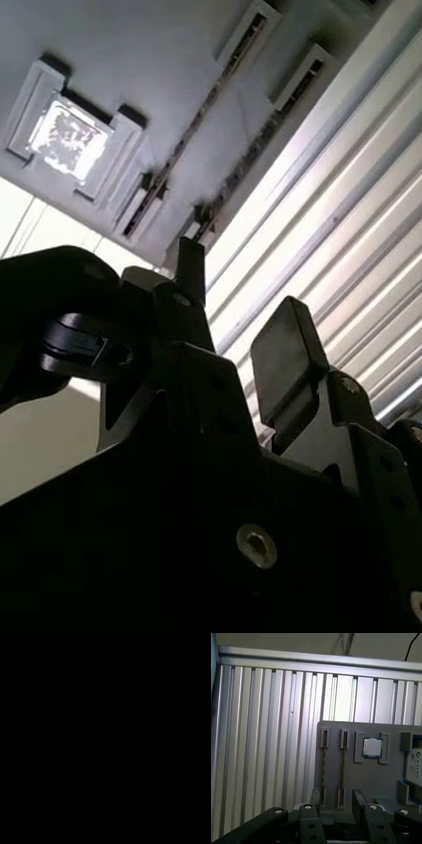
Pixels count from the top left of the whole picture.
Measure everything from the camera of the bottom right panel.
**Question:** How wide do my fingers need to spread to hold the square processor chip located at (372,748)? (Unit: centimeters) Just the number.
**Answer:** 3.3

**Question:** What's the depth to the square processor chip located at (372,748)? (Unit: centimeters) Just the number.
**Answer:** 31.8

